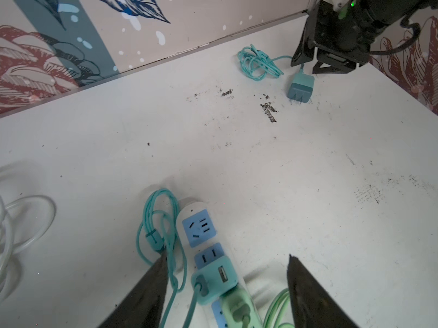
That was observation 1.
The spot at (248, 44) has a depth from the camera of 439 mm.
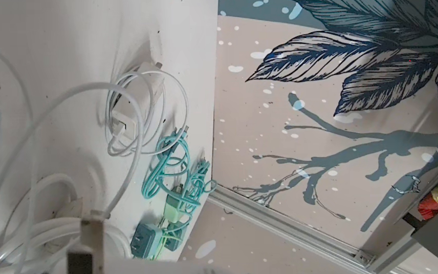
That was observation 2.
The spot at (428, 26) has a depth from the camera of 508 mm.
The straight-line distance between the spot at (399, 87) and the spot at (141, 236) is 442 mm.
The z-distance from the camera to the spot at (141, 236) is 511 mm.
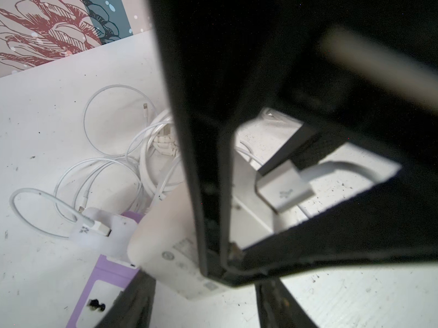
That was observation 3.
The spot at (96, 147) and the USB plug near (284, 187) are 305 mm apart.
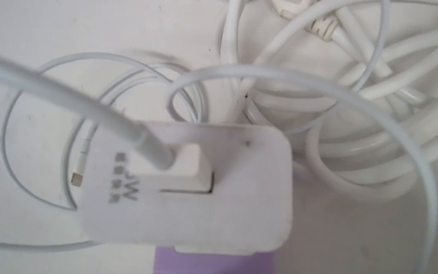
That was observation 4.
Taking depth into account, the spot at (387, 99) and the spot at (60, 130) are 189 mm apart.
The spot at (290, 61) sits 151 mm from the camera.
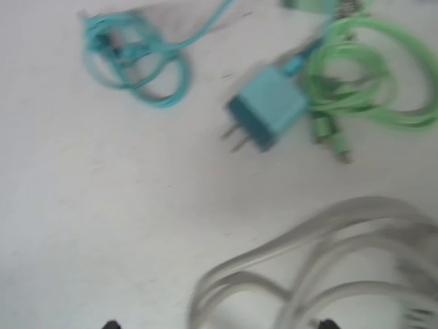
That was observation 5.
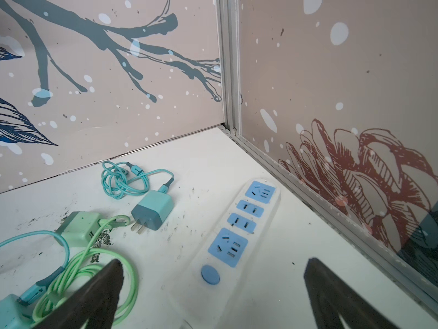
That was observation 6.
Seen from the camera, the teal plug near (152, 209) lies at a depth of 257 mm.
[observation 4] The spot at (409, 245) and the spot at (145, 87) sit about 159 mm from each other.
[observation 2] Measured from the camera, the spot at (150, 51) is 356 mm away.
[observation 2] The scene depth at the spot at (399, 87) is 595 mm.
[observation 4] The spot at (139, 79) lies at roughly 173 mm from the camera.
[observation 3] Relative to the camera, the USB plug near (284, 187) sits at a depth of 62 mm.
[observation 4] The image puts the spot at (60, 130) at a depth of 176 mm.
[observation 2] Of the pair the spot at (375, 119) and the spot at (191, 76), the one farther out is the spot at (375, 119).
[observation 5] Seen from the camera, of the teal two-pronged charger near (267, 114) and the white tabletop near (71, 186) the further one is the white tabletop.
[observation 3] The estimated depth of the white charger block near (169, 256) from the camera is 70 mm.
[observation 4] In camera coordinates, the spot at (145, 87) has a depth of 170 mm.
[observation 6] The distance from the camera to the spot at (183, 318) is 181 mm.
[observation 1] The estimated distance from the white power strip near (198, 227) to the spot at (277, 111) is 245 mm.
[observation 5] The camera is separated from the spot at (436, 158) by 204 mm.
